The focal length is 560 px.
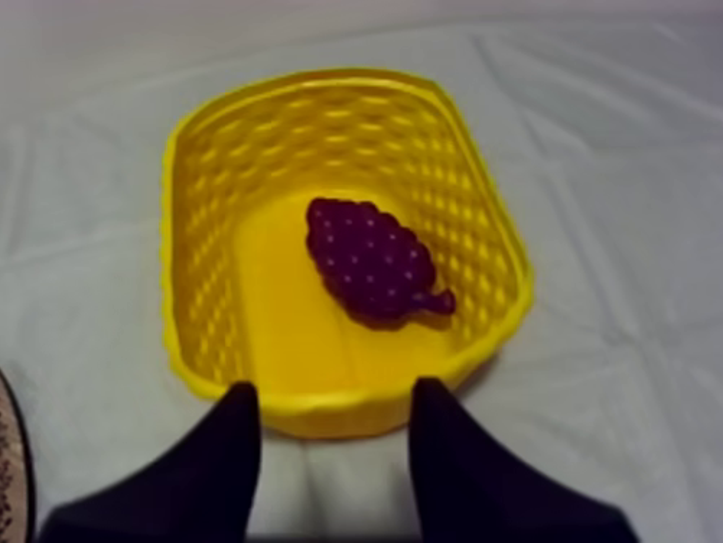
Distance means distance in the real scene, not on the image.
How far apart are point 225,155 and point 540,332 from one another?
0.796ft

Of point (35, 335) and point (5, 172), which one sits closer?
point (35, 335)

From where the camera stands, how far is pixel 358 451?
1.059 feet

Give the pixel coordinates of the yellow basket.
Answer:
[202,217]

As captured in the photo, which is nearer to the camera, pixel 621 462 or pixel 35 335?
pixel 621 462

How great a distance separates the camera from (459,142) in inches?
13.00

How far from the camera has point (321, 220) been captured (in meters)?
0.369

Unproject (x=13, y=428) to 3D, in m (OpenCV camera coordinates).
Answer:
(-0.235, 0.106, 0.316)

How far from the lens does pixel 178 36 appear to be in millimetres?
498

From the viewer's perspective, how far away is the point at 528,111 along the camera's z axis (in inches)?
18.67

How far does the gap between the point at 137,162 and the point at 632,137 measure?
441mm

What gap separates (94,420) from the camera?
33.3 centimetres

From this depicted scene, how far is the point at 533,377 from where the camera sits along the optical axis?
1.126 ft

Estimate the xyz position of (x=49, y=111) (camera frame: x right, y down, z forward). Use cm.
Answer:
(-32.3, -16.6, 50.0)

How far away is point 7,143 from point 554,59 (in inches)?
22.19

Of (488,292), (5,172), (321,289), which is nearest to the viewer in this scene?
(488,292)

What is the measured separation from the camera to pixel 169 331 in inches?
9.69

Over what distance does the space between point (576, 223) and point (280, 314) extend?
23.1 centimetres
